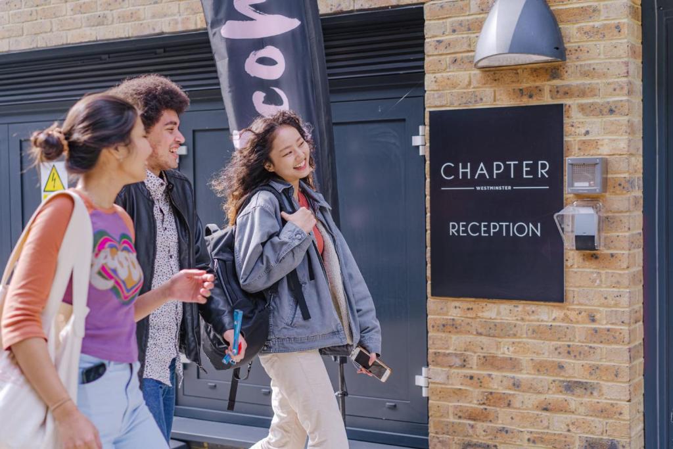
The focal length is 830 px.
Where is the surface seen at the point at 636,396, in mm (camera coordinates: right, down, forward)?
(1477, 848, 4066)

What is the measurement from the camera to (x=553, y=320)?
4102mm

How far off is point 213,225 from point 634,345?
211cm

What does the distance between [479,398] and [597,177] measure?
1.29m

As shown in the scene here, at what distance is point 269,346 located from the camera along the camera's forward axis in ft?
10.8

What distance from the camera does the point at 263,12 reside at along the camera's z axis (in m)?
3.70

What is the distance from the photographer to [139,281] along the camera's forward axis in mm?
2328

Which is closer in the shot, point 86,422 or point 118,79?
point 86,422

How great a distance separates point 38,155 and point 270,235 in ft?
3.96

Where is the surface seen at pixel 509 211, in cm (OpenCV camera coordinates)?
(88, -7, 420)

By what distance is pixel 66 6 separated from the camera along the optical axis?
570cm

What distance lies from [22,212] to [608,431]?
446 cm

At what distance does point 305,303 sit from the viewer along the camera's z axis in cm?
329

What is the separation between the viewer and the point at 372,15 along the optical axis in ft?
15.4

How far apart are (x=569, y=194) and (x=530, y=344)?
0.77 m

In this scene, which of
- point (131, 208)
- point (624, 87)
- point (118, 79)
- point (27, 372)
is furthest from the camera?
point (118, 79)

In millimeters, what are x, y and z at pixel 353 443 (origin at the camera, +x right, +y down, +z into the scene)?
(99, 1298, 4898)

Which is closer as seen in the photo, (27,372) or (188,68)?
(27,372)

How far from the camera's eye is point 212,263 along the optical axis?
3.31 meters

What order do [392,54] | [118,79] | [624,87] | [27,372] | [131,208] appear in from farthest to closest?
[118,79]
[392,54]
[624,87]
[131,208]
[27,372]

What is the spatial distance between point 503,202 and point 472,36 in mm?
870

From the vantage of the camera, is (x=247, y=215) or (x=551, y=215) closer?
(x=247, y=215)

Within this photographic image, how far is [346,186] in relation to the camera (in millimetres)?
5027
